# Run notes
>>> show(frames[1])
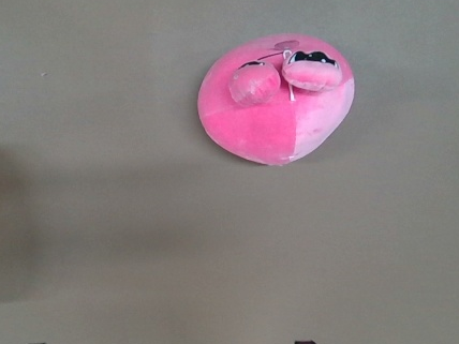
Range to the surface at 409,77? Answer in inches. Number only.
23.1
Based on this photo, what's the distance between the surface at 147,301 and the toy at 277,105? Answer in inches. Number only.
15.0
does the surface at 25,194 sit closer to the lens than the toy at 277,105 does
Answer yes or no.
no
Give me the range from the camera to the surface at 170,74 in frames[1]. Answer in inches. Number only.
23.0
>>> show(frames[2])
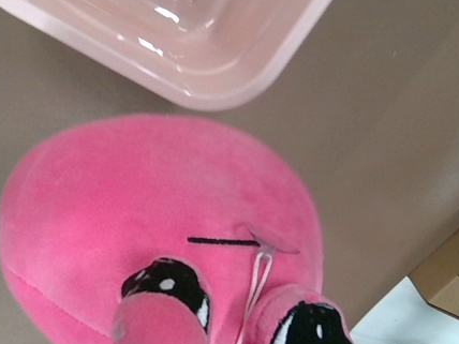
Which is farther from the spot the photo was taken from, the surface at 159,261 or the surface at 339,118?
surface at 339,118
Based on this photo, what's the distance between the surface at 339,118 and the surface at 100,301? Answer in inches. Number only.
15.3
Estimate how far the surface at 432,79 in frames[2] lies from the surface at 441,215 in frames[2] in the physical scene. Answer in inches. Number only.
8.3
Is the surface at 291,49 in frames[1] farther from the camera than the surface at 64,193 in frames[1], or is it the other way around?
surface at 64,193 in frames[1]
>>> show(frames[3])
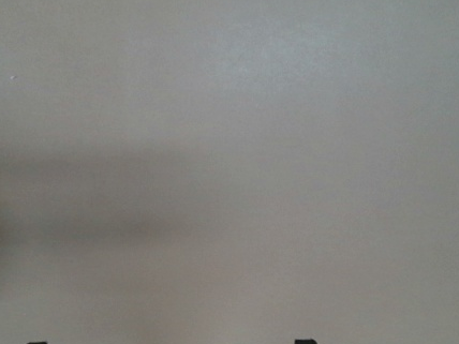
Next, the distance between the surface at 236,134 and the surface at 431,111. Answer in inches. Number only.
11.0
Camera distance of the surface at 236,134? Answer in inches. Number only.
23.9
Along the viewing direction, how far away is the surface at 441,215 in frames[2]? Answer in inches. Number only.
23.8
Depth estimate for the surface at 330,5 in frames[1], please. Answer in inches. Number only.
22.4
